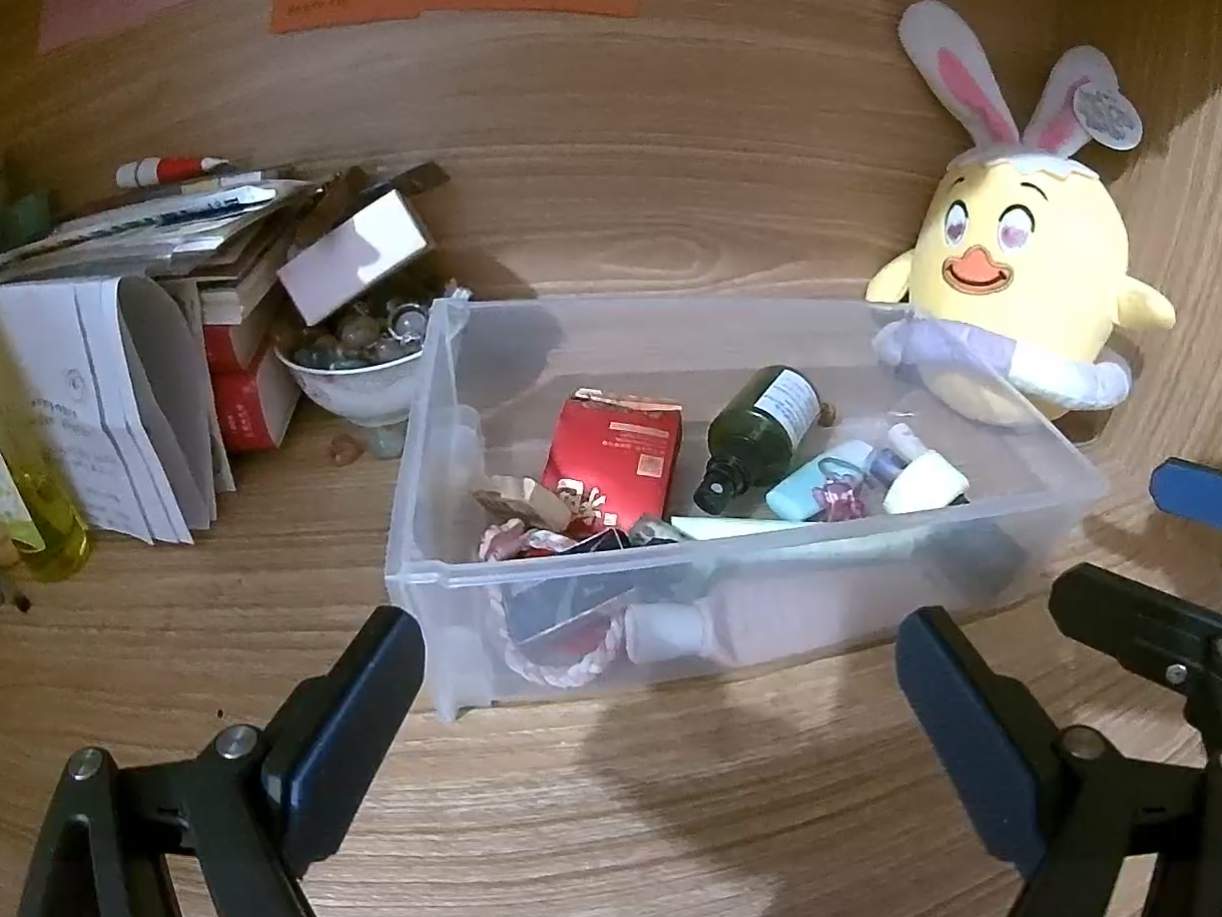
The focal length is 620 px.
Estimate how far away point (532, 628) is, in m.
0.166
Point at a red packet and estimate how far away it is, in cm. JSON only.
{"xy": [621, 457], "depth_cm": 26.9}
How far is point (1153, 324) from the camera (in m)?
0.250
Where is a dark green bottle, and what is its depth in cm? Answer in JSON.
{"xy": [760, 427], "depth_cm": 27.2}
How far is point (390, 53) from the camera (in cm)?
26.5
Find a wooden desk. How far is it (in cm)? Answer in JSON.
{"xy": [662, 847], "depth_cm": 16.0}
